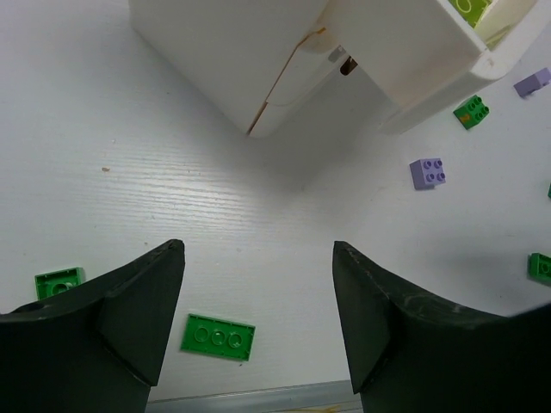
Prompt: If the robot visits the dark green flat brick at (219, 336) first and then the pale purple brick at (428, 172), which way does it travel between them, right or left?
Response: right

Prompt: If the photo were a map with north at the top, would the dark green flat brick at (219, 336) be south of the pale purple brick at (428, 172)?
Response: yes

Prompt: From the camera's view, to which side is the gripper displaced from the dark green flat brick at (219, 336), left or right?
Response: right

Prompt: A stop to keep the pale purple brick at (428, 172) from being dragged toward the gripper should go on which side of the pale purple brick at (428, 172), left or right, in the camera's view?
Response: left

